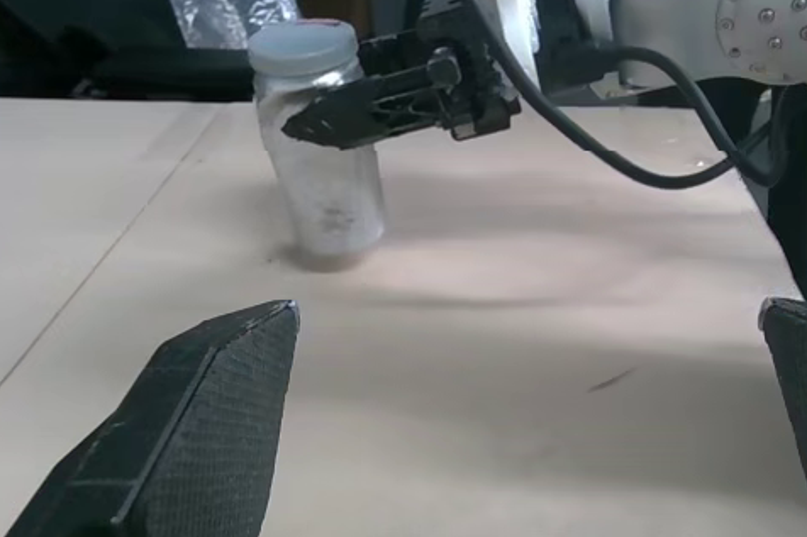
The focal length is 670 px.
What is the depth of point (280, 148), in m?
0.327
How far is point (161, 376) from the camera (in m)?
0.072
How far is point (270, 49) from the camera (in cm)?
29.7
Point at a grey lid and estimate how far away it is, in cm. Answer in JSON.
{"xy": [294, 48], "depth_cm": 29.7}
